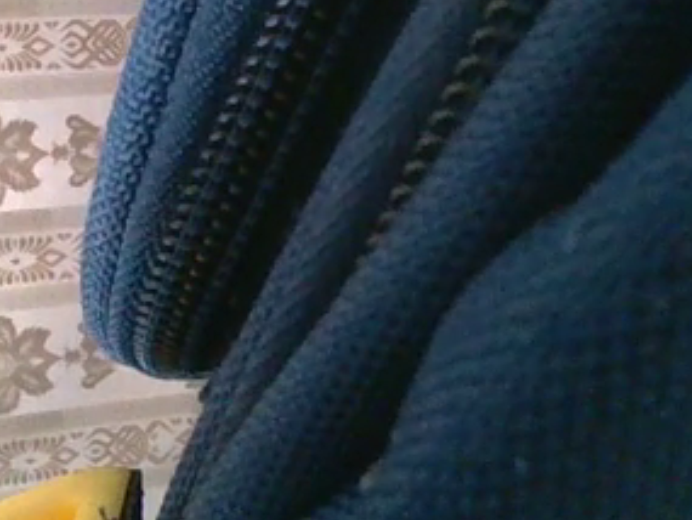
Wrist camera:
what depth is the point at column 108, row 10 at About 23.5 in.
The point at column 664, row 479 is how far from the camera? About 2.0 in.
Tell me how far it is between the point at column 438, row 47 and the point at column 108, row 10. About 22.7 in.
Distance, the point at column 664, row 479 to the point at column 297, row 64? About 1.6 in.
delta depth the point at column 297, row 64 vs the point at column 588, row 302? About 1.0 in.
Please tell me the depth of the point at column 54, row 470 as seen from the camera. About 25.7 in.
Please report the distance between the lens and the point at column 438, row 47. About 2.5 in.
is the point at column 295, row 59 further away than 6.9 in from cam No.
